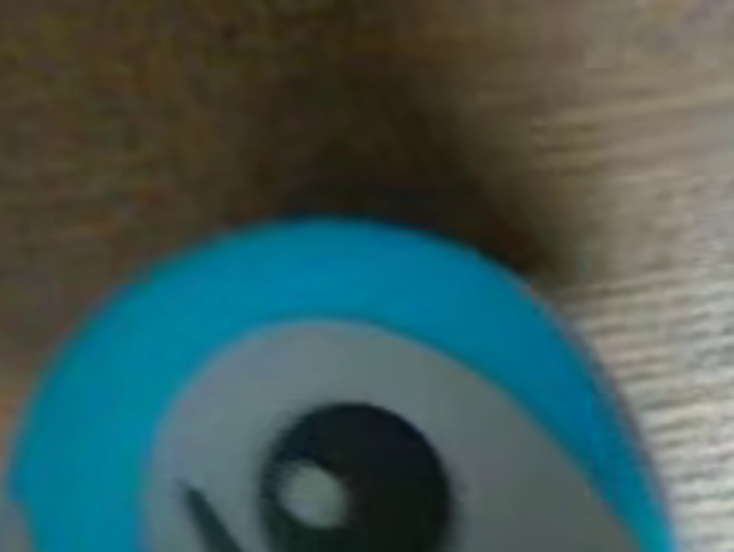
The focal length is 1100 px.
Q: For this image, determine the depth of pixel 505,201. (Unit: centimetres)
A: About 11.9 cm
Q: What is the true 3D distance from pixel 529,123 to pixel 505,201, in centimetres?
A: About 0.9 cm
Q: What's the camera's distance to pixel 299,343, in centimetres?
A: About 8.6 cm
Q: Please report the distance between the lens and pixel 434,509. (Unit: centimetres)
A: About 8.5 cm
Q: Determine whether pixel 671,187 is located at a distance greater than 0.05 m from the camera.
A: Yes
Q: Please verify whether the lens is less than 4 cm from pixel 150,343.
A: No
